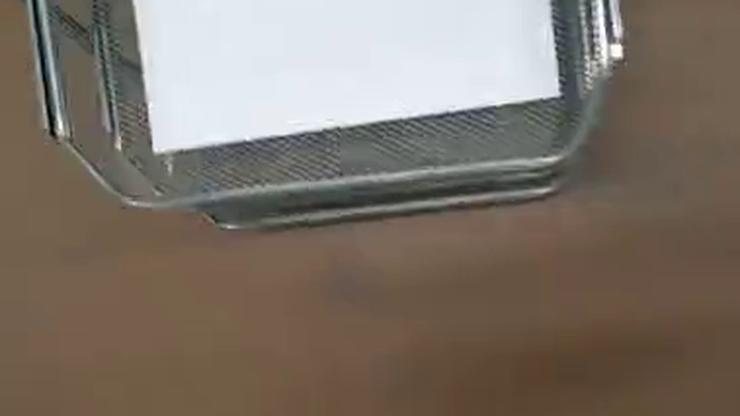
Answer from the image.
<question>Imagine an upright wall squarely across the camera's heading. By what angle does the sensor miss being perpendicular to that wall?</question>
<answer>about 11 degrees</answer>
